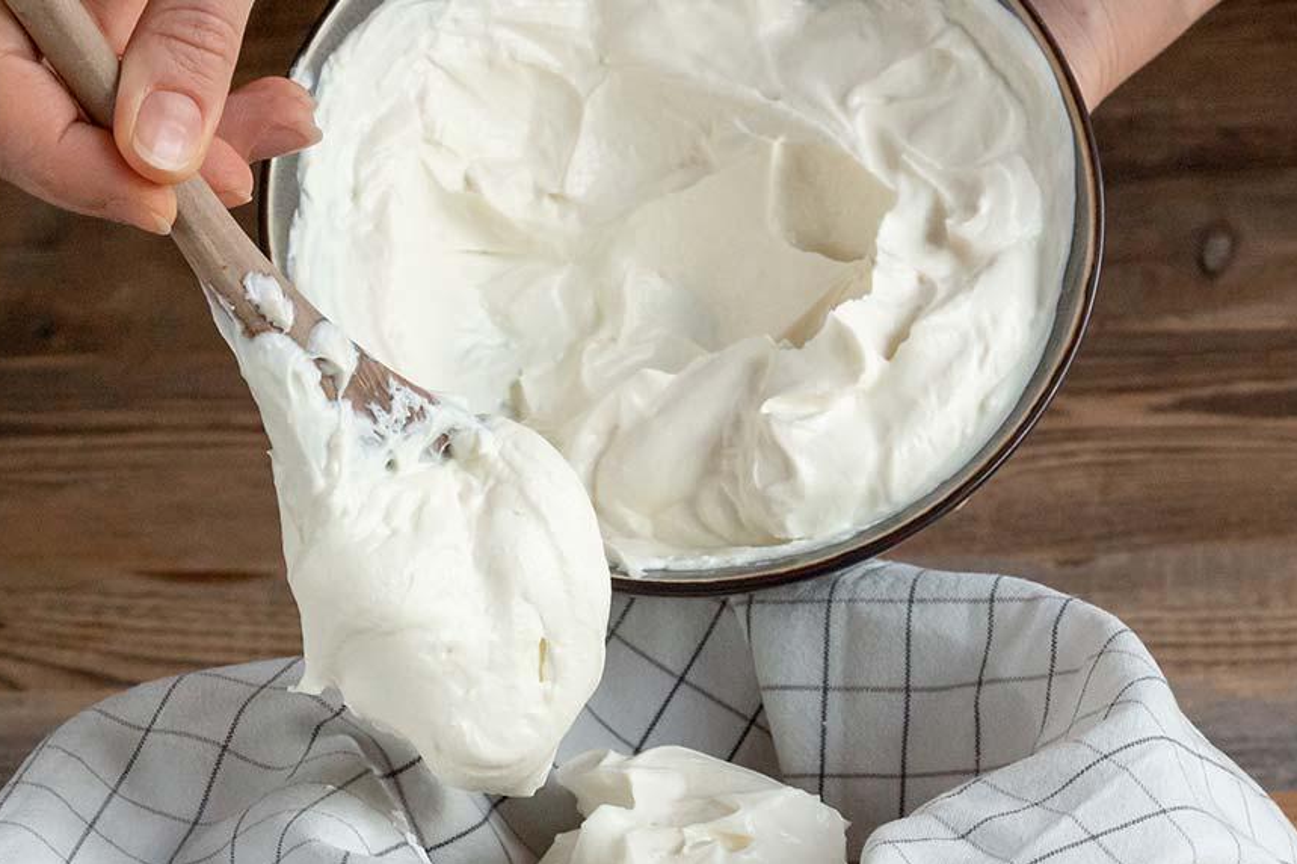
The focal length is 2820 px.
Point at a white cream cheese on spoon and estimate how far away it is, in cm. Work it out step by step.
Location: (428, 562)
Endpoints: (246, 280), (551, 762)
Size in the image = √((551 - 246)² + (762 - 280)²) = 570 px
True size ≈ 11.0 cm
Distance from the camera = focal length × true size / size in the image = 2820 × 11.0 / 570 = 54.4 cm
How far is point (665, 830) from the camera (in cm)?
56.4
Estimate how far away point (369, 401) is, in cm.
54.7
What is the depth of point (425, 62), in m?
0.657
